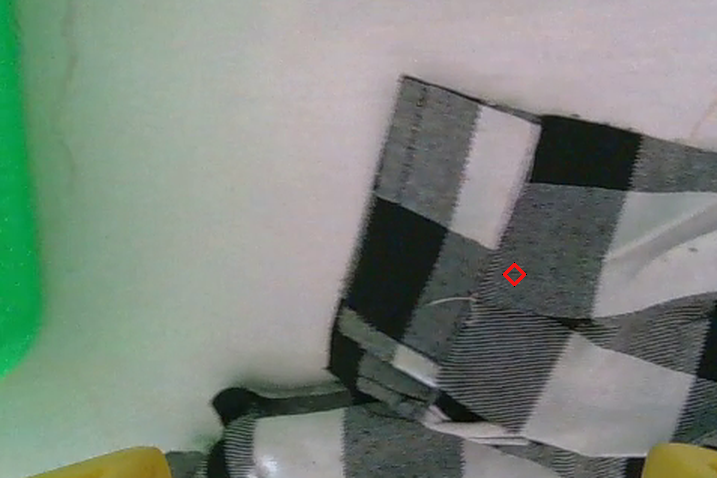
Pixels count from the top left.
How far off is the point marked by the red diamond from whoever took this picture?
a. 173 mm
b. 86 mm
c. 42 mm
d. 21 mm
a
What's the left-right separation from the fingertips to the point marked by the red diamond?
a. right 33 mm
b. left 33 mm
a
